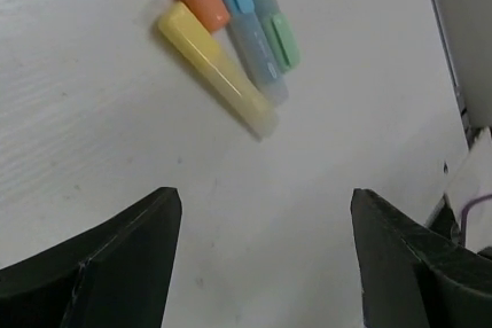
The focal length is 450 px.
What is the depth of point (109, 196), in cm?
25.9
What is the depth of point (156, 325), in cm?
12.1
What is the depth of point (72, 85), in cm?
24.6
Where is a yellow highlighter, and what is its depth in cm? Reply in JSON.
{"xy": [178, 23], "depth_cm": 27.8}
